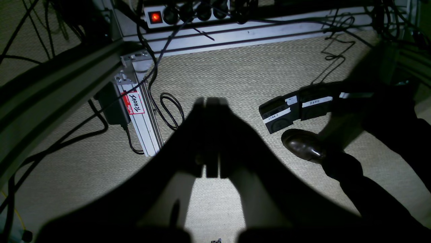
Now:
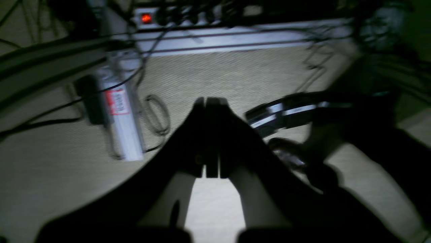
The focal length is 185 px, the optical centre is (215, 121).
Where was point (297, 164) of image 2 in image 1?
[314, 154]
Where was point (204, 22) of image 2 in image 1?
[215, 18]
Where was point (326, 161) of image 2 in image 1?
[345, 150]
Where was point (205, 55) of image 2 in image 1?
[217, 50]
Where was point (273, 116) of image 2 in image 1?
[288, 109]
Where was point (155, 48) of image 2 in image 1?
[167, 48]
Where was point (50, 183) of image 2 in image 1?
[77, 177]
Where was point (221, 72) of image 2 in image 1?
[234, 67]
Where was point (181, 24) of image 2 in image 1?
[192, 21]
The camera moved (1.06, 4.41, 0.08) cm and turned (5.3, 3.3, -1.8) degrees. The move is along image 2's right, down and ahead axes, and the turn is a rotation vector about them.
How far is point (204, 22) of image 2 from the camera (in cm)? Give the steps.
Same point in image 1: (215, 18)
Lens distortion: small
Without the rotation = (215, 18) rotated by (-5.3, -3.3, 1.8) degrees = (207, 39)
Parallax in y = 39 - 22 = 17 px
Pixels from centre = 39 - 121 = -82 px
Depth = (focal length * move down - pixels from centre * move ahead) / parallax = (185 * 4.41 - (-82) * 0.08) / 17 = (815.85 - (-6.56)) / 17 = 822.41 / 17 = 48.4 cm
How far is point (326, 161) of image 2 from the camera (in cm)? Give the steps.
Same point in image 1: (345, 150)
Lens distortion: small
Without the rotation = (345, 150) rotated by (-5.3, -3.3, 1.8) degrees = (331, 170)
Parallax in y = 170 - 161 = 9 px, too small to triangulate
Depth: about 79.0 cm
